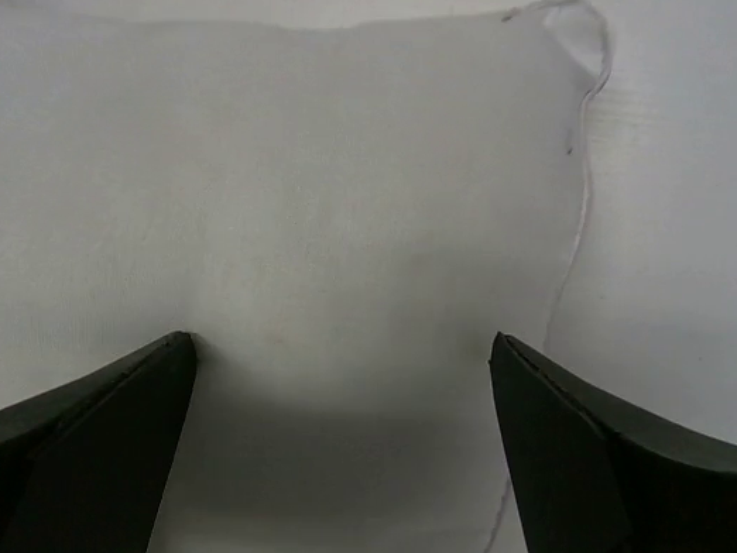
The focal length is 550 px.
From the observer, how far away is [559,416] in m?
0.10

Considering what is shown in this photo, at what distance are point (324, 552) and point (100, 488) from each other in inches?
3.29

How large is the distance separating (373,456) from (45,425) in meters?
0.10

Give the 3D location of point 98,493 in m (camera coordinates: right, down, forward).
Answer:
(-0.048, 0.038, 0.096)

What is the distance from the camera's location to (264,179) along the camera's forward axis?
0.527 ft

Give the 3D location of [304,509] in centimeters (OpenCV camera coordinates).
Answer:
(-1.8, 6.7, 15.7)

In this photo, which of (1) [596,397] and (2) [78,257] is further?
(2) [78,257]

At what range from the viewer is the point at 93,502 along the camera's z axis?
9.4 cm

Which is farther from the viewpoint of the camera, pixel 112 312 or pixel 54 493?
pixel 112 312

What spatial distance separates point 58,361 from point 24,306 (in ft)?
0.06

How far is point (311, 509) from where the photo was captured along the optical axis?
15.7 cm

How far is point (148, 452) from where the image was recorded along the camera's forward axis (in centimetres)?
11.8

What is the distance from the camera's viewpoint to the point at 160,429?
12.4 cm

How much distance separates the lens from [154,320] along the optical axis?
6.03 inches

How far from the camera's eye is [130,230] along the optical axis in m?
0.16

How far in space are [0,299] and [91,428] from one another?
8.3 cm

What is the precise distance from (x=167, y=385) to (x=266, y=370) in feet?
0.10

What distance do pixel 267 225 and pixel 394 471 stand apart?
80 millimetres

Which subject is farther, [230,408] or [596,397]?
[230,408]

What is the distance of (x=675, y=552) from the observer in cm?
6.3

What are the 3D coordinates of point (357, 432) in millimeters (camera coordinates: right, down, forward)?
(-3, 44, 156)
